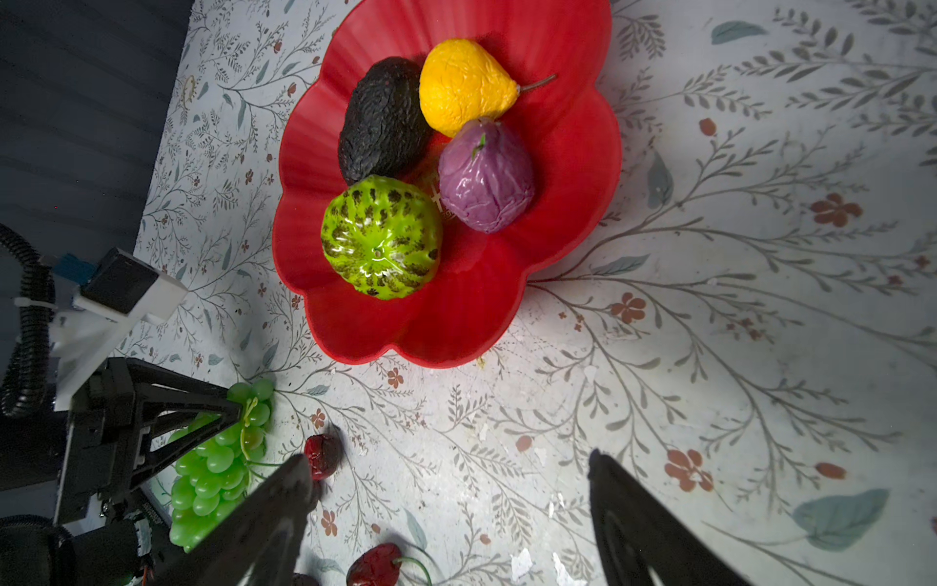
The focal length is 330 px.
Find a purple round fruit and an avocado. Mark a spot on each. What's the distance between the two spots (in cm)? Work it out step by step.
Purple round fruit: pixel (486, 167), depth: about 15.9 cm
Avocado: pixel (385, 135), depth: about 21.9 cm
Difference across the image: about 7.3 cm
Depth difference = 21.9 - 15.9 = 6.0 cm
Distance = sqrt(difference across the image^2 + depth difference^2) = sqrt(7.3^2 + 6.0^2) = 9.4 cm
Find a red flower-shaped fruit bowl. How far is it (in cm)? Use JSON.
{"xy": [544, 37], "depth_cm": 18.8}
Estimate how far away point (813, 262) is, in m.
0.145
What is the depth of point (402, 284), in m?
0.199
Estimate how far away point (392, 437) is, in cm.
24.0
